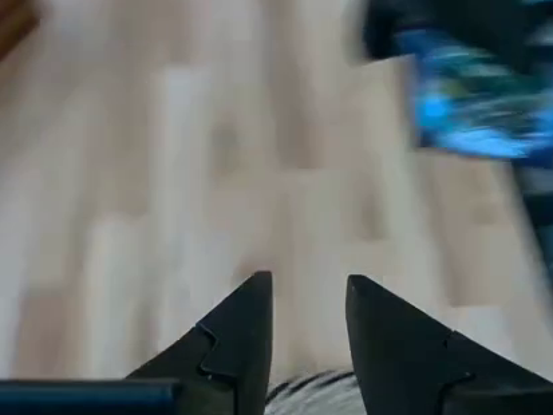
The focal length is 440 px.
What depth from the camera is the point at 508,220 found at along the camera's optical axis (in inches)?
15.06

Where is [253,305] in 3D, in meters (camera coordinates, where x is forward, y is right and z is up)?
(0.083, -0.004, -0.019)

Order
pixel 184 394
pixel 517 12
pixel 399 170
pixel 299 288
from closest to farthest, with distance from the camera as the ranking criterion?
1. pixel 184 394
2. pixel 517 12
3. pixel 299 288
4. pixel 399 170

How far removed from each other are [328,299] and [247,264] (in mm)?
65

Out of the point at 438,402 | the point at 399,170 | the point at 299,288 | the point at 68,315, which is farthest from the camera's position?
the point at 399,170

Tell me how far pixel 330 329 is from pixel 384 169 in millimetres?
152

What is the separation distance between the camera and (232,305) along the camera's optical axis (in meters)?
0.083

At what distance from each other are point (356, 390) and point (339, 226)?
0.401ft

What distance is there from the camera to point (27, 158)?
12.56 inches

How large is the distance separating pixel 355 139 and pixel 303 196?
3.11 inches

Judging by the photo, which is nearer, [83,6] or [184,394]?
[184,394]

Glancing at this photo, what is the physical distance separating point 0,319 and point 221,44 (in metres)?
0.287

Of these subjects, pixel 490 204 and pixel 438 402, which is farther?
pixel 490 204

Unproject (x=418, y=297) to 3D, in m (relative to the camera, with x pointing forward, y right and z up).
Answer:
(0.332, 0.110, -0.070)

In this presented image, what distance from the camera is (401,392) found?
73 mm

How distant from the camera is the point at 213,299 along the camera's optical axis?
0.301 m

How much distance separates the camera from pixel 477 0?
166 mm

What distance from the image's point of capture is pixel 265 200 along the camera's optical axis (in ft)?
1.125

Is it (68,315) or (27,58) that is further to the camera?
(27,58)

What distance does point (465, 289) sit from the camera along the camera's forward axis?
1.125ft

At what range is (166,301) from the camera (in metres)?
0.294

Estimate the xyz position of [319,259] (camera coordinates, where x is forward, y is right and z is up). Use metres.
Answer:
(0.330, 0.033, -0.039)
